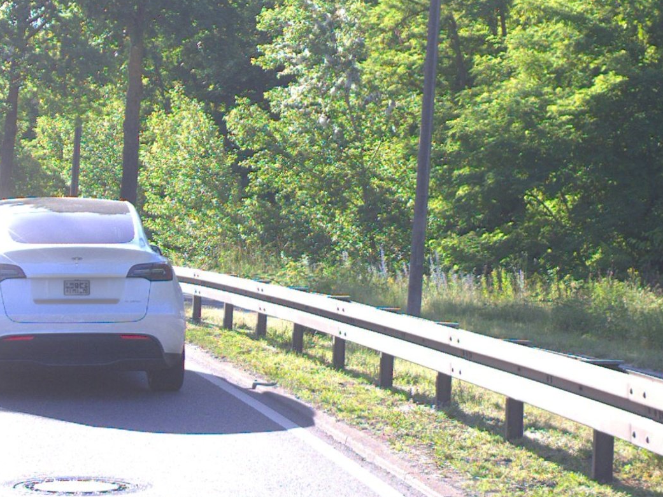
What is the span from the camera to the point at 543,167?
41717mm

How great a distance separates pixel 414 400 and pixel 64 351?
2.71 m

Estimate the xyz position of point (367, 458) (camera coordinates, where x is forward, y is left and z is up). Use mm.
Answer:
(13485, -219, -1289)

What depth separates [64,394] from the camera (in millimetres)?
17695

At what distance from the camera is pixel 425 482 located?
39.8ft

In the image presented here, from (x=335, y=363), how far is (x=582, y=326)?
906 centimetres

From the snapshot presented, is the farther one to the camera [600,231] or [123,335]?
[600,231]

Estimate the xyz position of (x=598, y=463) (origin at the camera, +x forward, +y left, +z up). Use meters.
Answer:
(12.75, -1.55, -1.24)

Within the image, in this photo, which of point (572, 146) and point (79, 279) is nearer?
point (79, 279)

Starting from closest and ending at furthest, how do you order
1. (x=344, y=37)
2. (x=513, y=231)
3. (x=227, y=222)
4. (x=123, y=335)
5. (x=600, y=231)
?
(x=123, y=335) → (x=600, y=231) → (x=513, y=231) → (x=344, y=37) → (x=227, y=222)

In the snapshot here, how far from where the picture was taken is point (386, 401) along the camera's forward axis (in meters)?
16.4

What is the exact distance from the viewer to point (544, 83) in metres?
43.1

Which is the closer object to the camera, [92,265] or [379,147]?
[92,265]

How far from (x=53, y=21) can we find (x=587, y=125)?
1162 cm

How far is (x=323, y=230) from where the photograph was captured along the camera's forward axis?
164 ft

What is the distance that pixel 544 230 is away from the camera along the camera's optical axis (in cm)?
4302

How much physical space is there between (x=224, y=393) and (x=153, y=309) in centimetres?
129

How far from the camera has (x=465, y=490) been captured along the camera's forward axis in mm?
11725

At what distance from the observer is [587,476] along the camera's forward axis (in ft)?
39.5

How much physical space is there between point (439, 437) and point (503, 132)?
2794 centimetres

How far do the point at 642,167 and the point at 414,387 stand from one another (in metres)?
24.6

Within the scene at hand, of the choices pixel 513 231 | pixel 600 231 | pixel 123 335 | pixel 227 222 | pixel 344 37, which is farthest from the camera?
pixel 227 222

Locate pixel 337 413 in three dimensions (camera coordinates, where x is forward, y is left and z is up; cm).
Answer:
(1600, -5, -120)
